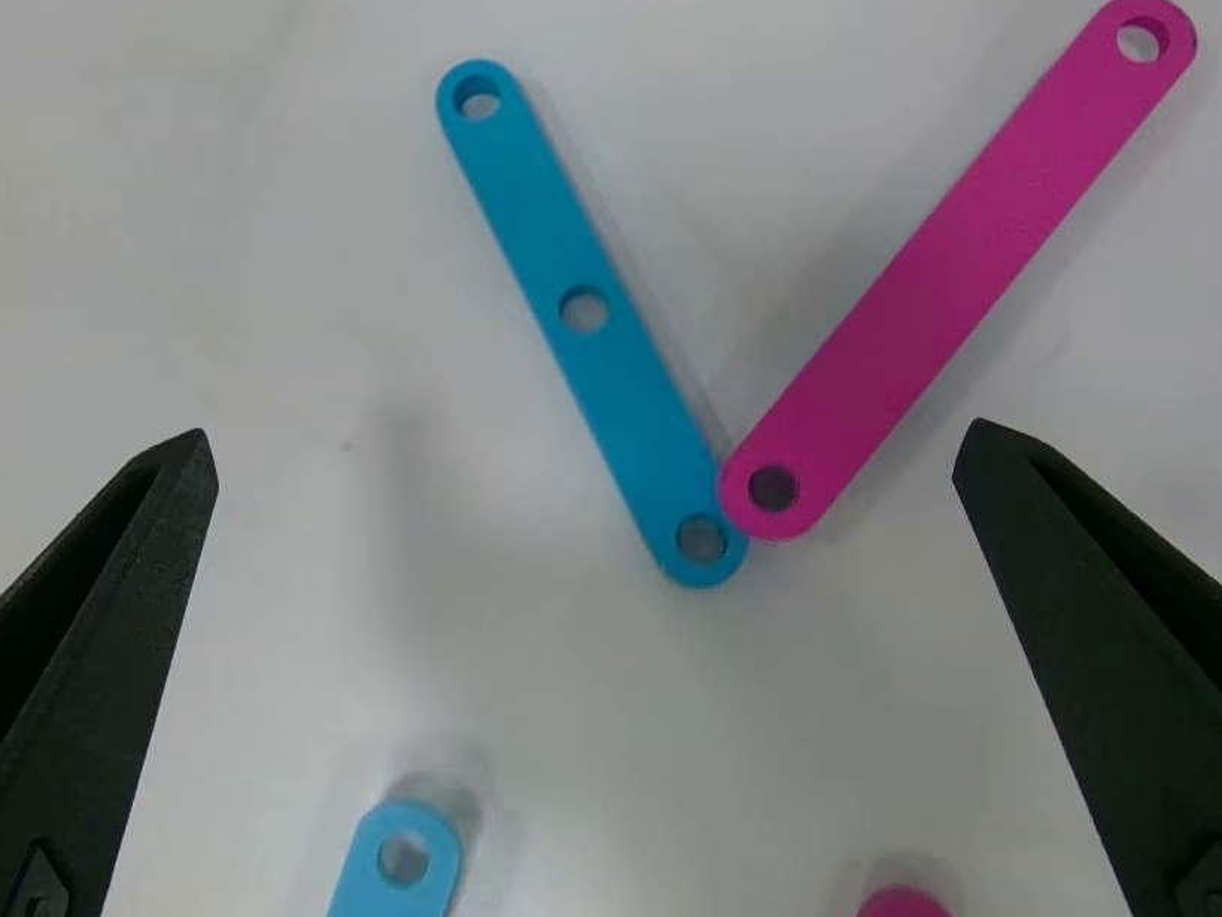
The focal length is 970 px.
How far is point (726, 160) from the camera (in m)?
0.201
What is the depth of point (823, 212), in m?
0.198
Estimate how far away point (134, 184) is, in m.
0.211
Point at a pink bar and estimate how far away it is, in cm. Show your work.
Pixel: (871, 370)
Endpoints: (916, 232), (996, 298)
Span in the image = sqrt((996 - 916)^2 + (298 - 232)^2) = 104 px
True span ≈ 1.9 cm
Distance from the camera = focal length * true span / span in the image = 970 * 1.9 / 104 = 17.7 cm
